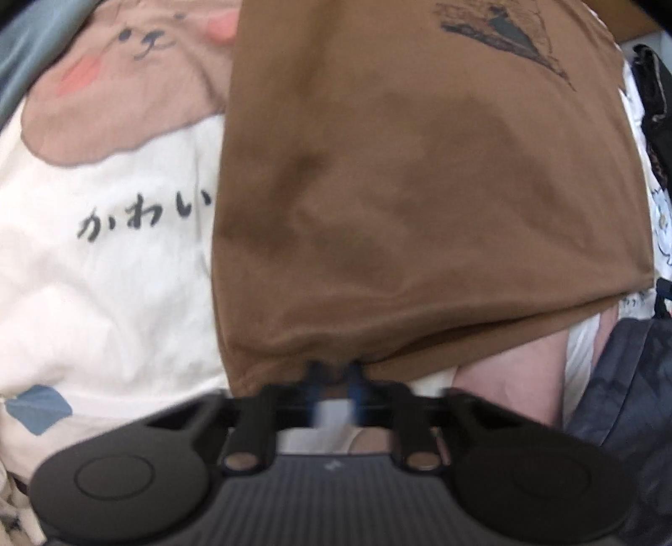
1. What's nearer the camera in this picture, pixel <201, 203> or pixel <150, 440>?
It's pixel <150, 440>.
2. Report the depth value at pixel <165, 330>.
Looks like 166 mm.
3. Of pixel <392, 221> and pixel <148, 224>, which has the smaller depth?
Pixel <148, 224> is the nearer one.
